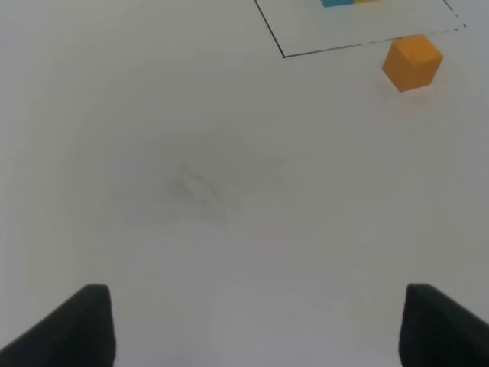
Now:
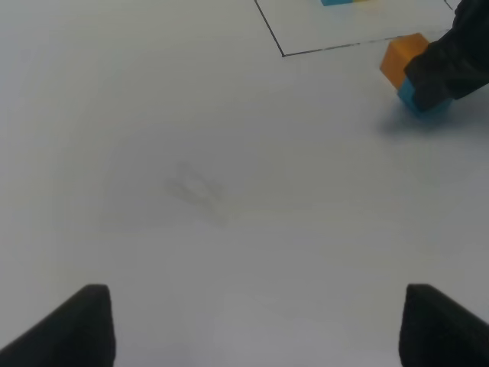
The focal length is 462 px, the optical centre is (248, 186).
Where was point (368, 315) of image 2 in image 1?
[370, 316]
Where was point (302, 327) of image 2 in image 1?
[303, 329]
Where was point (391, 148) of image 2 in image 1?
[393, 149]
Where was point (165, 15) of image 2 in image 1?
[166, 17]
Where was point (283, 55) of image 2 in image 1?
[284, 56]
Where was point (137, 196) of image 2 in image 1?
[139, 198]
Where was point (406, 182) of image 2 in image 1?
[408, 183]
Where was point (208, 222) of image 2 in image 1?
[210, 223]
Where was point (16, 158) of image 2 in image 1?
[18, 160]
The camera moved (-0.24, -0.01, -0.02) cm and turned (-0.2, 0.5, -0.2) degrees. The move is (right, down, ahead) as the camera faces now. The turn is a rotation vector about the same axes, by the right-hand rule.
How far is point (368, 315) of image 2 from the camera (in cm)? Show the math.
Same point in image 1: (370, 316)
Lens distortion: small
With the camera's turn undone = (370, 316) rotated by (0.2, -0.5, 0.2) degrees = (365, 314)
Parallax in x = 365 − 368 = -3 px, too small to triangulate
Depth ≈ 35.7 cm
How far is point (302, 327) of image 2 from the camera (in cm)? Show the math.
Same point in image 1: (303, 329)
Lens distortion: small
With the camera's turn undone = (303, 329) rotated by (0.2, -0.5, 0.2) degrees = (298, 327)
Parallax in x = 298 − 302 = -4 px, too small to triangulate
Depth ≈ 34.9 cm
